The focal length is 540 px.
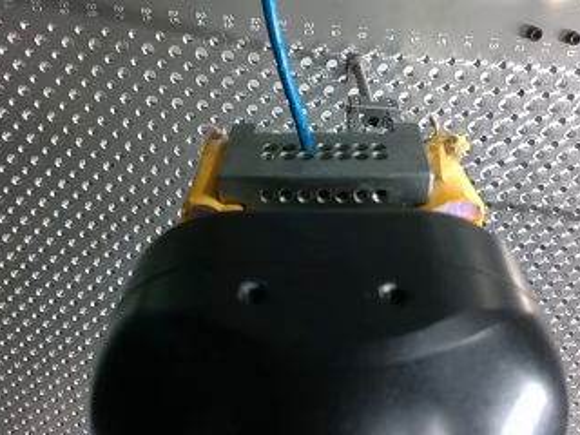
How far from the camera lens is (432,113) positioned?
0.439 m

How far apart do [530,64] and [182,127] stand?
0.280 metres

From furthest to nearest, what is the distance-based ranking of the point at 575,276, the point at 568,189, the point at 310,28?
the point at 575,276
the point at 568,189
the point at 310,28

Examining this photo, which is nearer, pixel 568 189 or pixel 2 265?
pixel 568 189

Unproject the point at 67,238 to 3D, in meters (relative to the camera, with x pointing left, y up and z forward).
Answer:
(0.205, -0.019, 0.510)

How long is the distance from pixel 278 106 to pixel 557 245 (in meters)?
0.289

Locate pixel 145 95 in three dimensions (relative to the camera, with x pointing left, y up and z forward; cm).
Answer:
(11.5, 9.7, 43.8)

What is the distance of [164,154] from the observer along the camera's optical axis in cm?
46.4

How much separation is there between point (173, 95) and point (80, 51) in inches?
2.92

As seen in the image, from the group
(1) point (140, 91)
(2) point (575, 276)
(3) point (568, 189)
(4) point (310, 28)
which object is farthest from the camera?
(2) point (575, 276)

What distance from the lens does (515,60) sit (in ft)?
1.365

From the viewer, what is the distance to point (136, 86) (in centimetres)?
43.7

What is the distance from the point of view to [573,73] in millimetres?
419

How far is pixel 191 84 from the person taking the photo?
43.2 centimetres

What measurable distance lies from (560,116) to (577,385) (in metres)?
0.321

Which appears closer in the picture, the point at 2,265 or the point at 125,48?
the point at 125,48

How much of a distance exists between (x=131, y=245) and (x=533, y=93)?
14.68 inches

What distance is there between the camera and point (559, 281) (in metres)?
0.519

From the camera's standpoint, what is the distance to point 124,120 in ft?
1.476

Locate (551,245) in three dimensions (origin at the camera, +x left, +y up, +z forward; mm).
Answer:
(-243, -26, 499)

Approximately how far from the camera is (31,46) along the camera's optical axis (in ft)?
1.383

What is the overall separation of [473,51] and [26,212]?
405 mm
